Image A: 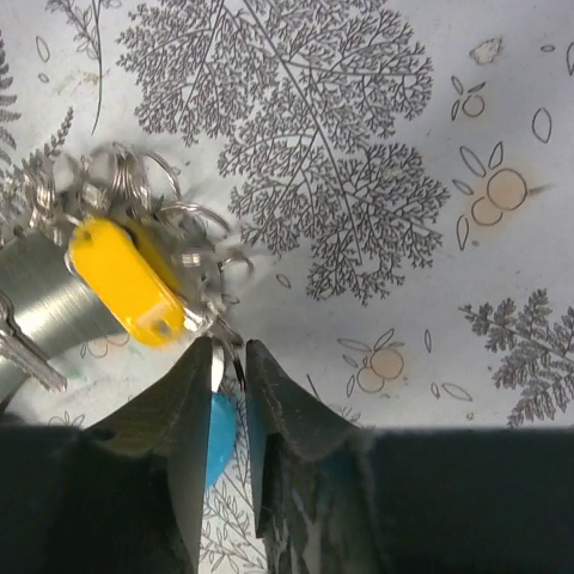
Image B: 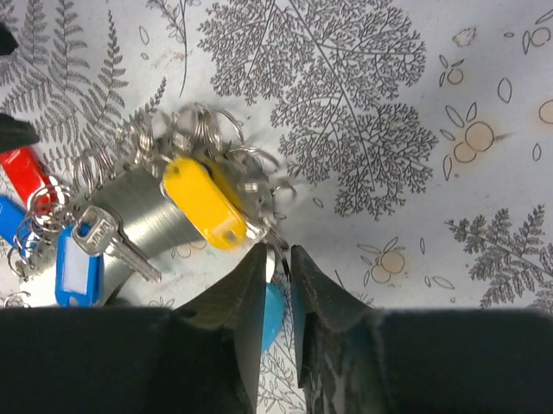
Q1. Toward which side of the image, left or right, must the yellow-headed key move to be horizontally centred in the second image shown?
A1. Right

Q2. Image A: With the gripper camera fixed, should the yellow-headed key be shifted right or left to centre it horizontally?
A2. Right

